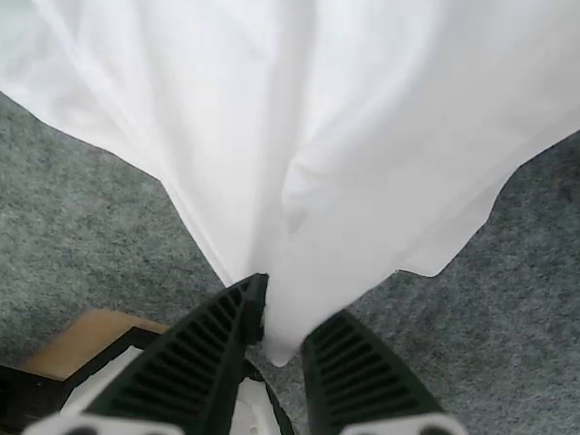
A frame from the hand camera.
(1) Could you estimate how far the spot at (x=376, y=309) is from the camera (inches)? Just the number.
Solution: 7.2
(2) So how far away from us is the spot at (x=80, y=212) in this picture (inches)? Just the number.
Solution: 6.8
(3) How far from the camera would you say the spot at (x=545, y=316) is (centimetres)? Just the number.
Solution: 17.6
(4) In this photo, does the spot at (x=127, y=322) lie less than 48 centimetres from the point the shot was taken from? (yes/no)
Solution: Yes
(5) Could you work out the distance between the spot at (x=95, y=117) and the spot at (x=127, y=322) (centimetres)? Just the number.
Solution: 9.3
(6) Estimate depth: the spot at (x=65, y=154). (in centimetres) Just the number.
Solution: 16.2
